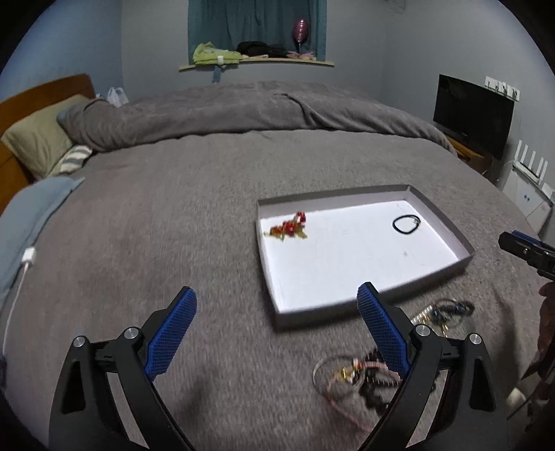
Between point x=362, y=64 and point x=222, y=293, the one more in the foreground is point x=222, y=293.
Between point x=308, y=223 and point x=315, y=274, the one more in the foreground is point x=315, y=274.
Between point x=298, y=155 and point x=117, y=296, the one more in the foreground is point x=117, y=296.
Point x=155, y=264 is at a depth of 25.8 centimetres.
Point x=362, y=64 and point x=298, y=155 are 229.6 centimetres apart.
